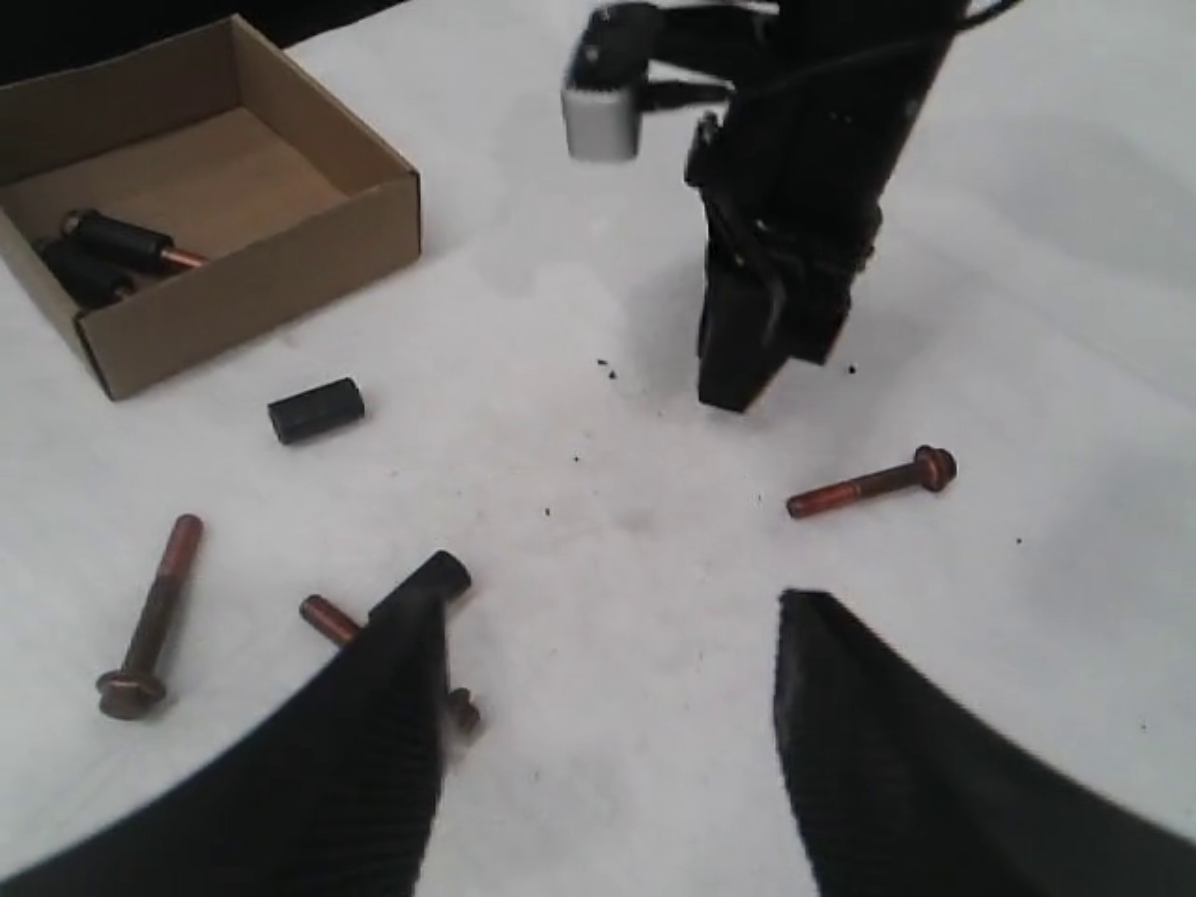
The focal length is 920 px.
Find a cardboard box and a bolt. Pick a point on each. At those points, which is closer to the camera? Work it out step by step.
Cardboard box: at (200, 139), depth: about 47.3 cm
Bolt: at (931, 468), depth: about 38.4 cm
Comparison: 38.4 < 47.3
Closer to the camera: bolt
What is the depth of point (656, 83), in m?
0.299
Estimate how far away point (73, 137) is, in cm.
44.2
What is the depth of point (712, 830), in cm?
29.4
